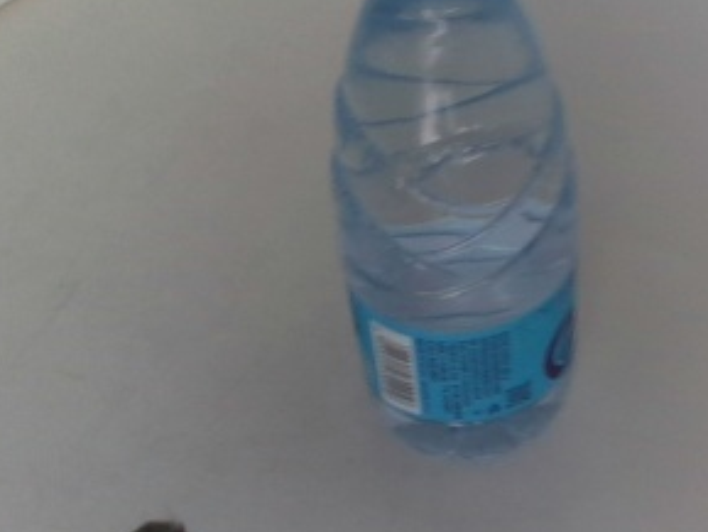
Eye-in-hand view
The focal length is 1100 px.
Relative to the camera, the spot at pixel (628,148) sits at a depth of 0.433 m.
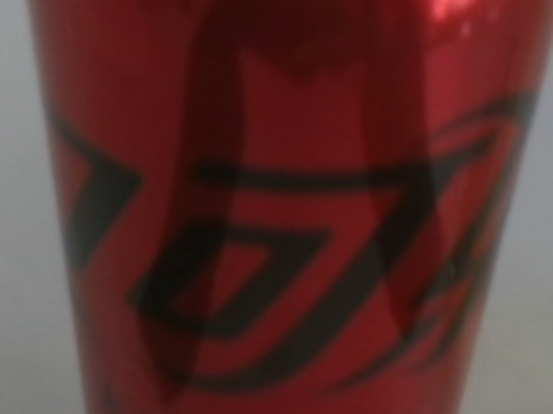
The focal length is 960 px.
Relative to the camera, the spot at pixel (201,7) sits at a depth of 0.089 m.
